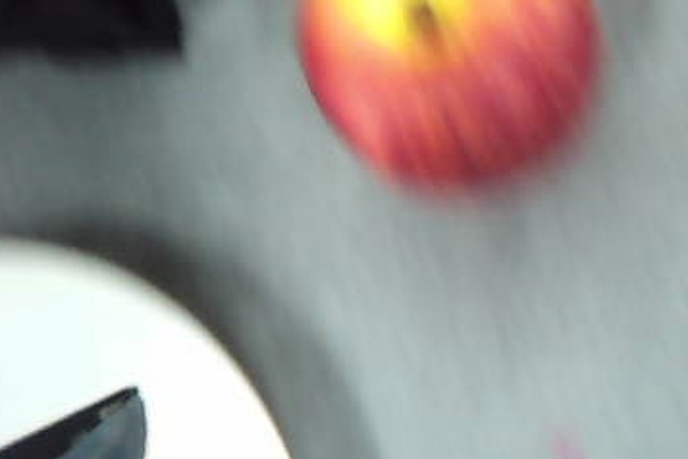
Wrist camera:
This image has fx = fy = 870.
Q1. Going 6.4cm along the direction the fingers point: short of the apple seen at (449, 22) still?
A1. Yes

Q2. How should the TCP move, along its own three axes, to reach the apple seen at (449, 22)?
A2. 0.3cm to the left; 4.8cm up; 8.4cm forward

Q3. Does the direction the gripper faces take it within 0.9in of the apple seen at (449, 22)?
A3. No

